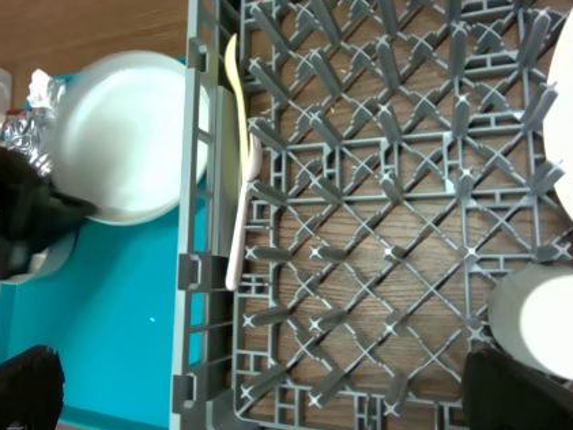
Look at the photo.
Q1. depth from camera for the spot at pixel [240, 193]
A1. 16.5 inches

Q2. From this vantage point, how far off is the spot at pixel [117, 253]?
A2. 19.5 inches

Q3. Please report the distance between the lens and the spot at pixel [505, 166].
A3. 14.2 inches

